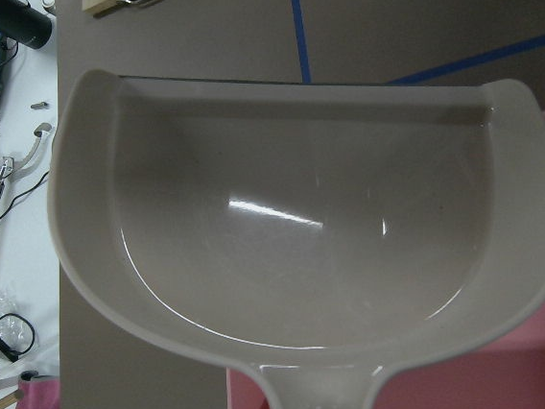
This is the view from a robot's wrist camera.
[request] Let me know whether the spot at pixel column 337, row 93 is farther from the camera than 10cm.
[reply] yes
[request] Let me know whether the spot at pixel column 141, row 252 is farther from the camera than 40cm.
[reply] no
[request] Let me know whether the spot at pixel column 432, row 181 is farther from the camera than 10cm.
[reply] yes
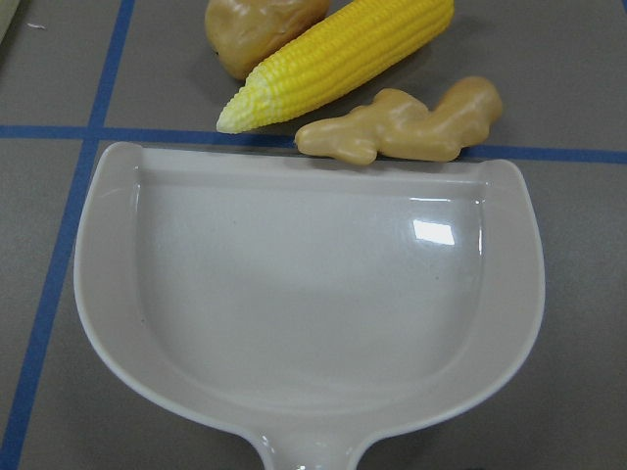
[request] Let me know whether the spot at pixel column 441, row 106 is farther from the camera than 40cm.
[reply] no
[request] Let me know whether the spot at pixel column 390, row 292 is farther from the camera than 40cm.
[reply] no
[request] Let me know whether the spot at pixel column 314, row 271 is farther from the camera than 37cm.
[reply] no
